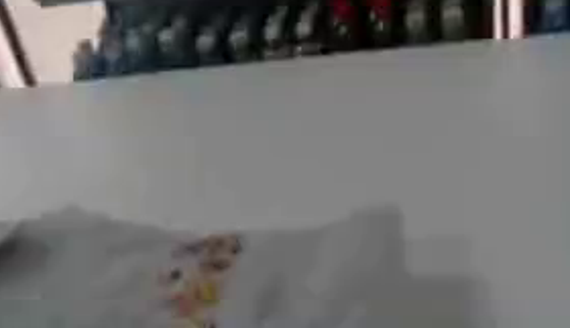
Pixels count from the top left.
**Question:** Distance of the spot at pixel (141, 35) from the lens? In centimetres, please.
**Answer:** Roughly 147.0 cm.

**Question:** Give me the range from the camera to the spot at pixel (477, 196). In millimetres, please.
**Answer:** 365 mm, roughly.

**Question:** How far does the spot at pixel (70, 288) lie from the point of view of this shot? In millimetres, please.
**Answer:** About 352 mm from the camera.

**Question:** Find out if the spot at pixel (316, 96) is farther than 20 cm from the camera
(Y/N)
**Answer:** Y

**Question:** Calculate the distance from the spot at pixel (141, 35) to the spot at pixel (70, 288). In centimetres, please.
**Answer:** They're about 118.2 cm apart.

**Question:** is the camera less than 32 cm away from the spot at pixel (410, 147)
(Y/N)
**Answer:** N

